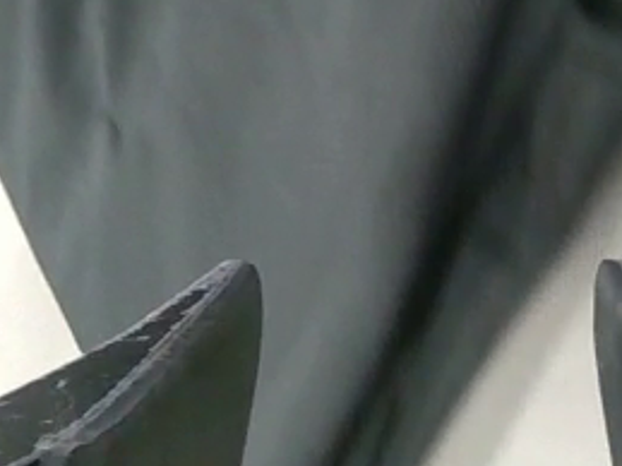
Could you estimate how far the point at (560, 159) is from the camera?
approx. 17.9 cm
depth from camera for the point at (591, 428)
approx. 17.9 cm
Tell me how far into the scene the point at (78, 66) sits, measured from the camera.
approx. 29.5 cm
